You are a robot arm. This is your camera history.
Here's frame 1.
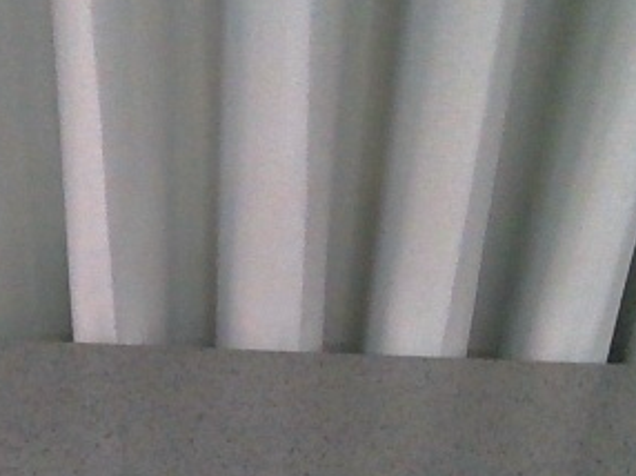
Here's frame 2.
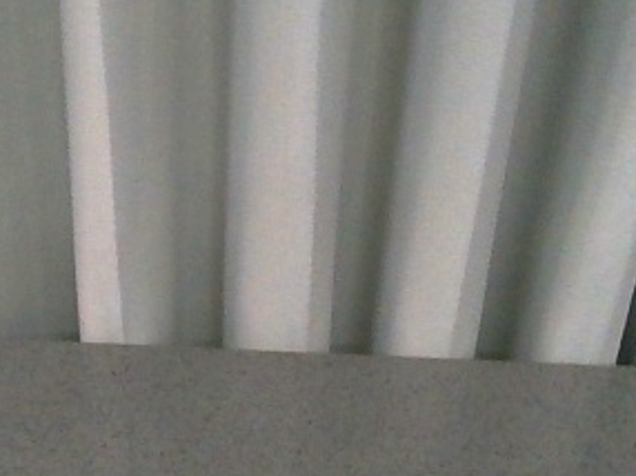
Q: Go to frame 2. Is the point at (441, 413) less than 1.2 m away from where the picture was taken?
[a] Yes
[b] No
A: [a] Yes
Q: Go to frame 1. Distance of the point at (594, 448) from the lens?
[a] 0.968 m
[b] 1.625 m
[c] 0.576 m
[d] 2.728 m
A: [c] 0.576 m
